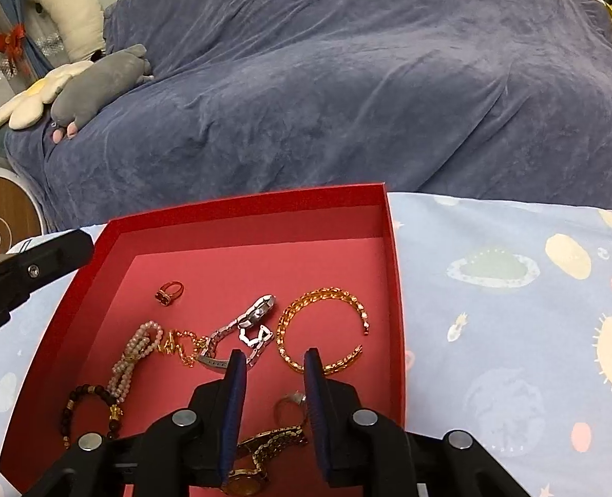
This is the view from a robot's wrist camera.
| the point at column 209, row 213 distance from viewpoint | 23.7 centimeters |
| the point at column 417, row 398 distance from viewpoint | 15.0 centimeters |
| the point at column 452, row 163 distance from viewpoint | 61.0 centimeters |
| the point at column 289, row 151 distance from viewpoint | 67.8 centimeters |
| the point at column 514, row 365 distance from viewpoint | 14.8 centimeters |
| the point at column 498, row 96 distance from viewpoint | 51.9 centimeters |
